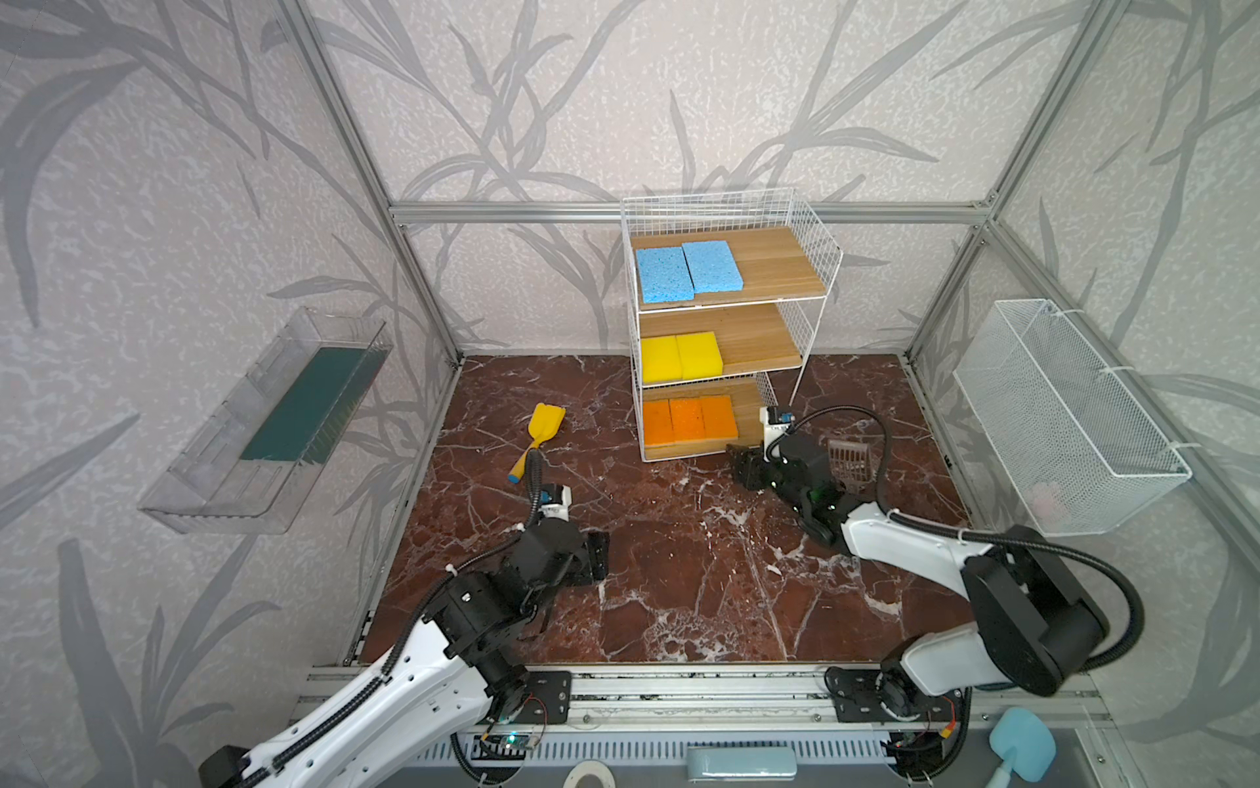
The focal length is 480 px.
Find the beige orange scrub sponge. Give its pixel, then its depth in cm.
(665, 420), 106.8 cm
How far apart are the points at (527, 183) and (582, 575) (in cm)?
73.2
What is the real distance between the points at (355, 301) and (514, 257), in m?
0.325
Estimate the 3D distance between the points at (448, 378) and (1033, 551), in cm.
121.9
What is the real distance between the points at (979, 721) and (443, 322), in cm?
130.0
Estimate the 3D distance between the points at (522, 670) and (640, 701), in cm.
20.9
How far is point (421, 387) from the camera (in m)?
1.138
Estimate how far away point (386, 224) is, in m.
0.957
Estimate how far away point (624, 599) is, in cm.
85.2
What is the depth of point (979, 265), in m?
1.039
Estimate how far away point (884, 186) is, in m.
0.956
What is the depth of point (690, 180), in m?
0.943
